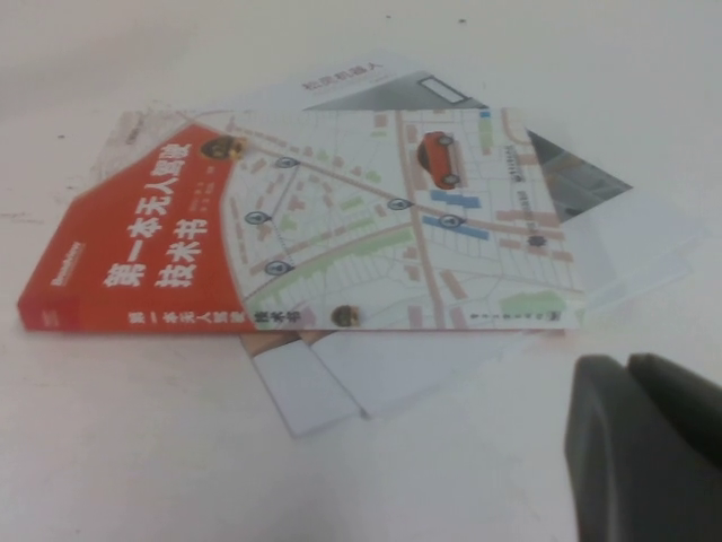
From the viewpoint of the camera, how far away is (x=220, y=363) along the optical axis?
0.978 feet

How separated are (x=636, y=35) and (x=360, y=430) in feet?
1.494

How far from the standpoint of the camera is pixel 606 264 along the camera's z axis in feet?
1.119

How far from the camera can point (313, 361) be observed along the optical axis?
296 mm

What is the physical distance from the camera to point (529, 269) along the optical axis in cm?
31.1

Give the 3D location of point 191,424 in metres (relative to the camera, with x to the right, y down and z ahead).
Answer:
(-0.064, 0.058, 0.274)

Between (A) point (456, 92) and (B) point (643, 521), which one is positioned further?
(A) point (456, 92)

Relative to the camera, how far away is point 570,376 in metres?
0.288

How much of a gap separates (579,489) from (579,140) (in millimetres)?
363

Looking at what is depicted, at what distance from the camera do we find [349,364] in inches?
11.59

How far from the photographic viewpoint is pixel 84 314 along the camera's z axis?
30.3 centimetres

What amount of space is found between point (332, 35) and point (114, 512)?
44.6cm

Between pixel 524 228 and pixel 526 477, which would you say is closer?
pixel 526 477

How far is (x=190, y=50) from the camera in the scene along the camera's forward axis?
0.559 m

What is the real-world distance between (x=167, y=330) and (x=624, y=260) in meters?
0.225

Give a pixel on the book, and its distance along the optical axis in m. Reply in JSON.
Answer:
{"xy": [304, 225], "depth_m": 0.338}

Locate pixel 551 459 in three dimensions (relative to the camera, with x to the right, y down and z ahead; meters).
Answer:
(0.075, 0.068, 0.258)

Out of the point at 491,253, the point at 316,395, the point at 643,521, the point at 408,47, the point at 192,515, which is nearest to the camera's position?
the point at 643,521
